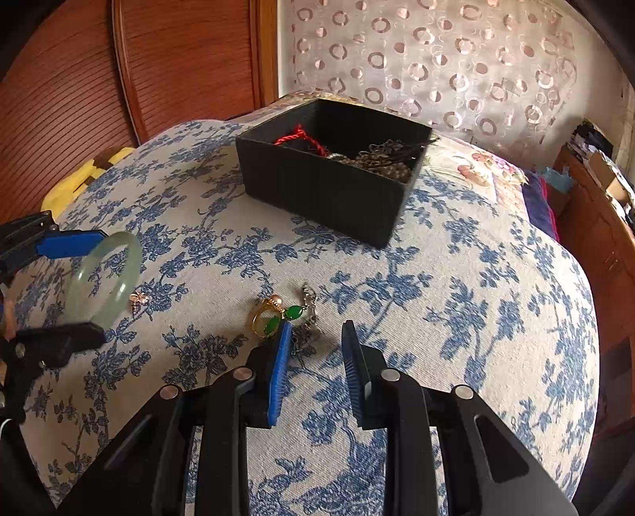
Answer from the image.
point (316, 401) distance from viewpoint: 4.3 inches
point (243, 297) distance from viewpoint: 5.7 inches
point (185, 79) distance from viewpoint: 25.6 inches
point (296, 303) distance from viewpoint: 5.6 inches
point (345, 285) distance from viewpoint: 5.9 inches
